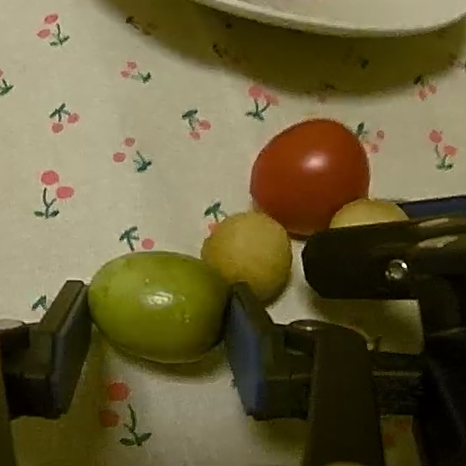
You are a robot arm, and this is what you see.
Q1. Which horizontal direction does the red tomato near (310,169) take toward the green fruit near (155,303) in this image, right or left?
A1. left

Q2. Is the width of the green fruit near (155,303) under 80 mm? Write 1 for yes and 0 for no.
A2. 1

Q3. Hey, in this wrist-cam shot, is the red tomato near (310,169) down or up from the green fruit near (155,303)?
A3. up

